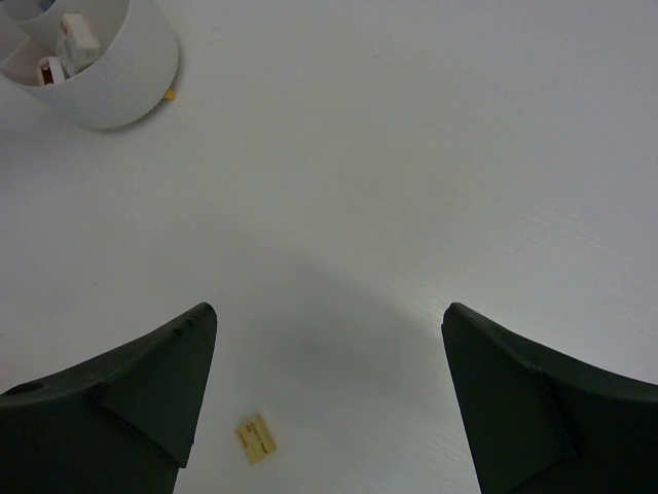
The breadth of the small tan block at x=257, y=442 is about 2.4 cm.
